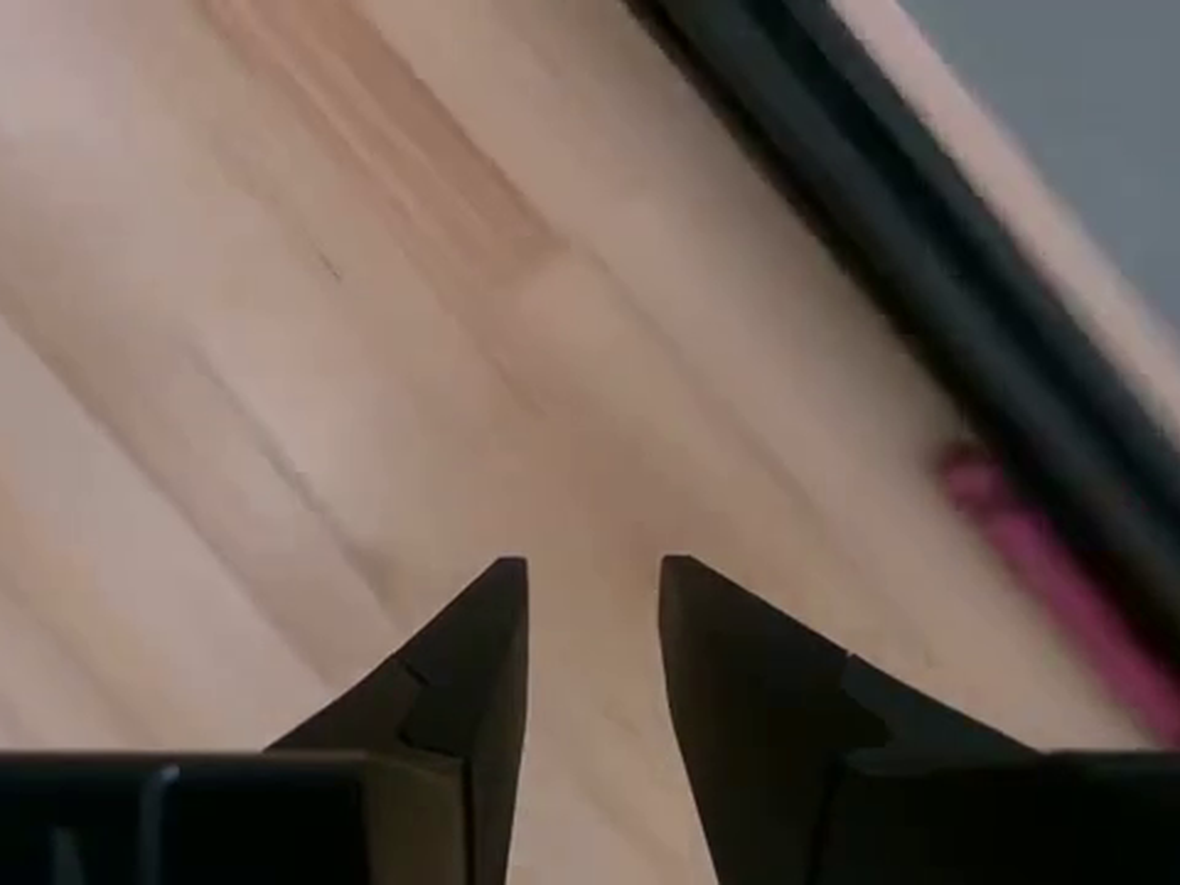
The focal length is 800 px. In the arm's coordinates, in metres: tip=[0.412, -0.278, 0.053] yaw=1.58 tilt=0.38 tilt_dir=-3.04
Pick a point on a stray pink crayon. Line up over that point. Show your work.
Stray pink crayon: pixel (1139, 677)
Where the gripper would land: (588, 548)
Error right in the image ≈ 0.105 m
Error up in the image ≈ -0.024 m
Image right, in the arm's axes = (cos(yaw), sin(yaw)) = (cos(1.58), sin(1.58)) = (-0.009, 1.000)
Image up, in the arm's axes = (-sin(yaw), cos(yaw)) = (-1.000, -0.009)
Move = error right × image right + error up × image up = 0.105 × (-0.009, 1.000) + (-0.024) × (-1.000, -0.009) = (0.023, 0.105) m
New position = tip + move = (0.412, -0.278) + (0.023, 0.105) = (0.435, -0.173) m
Distance to move = √(0.023² + 0.105²) = 0.107 m
Lined up before moving (within 0.02 m)? 0.107 ≥ 0.02, so no
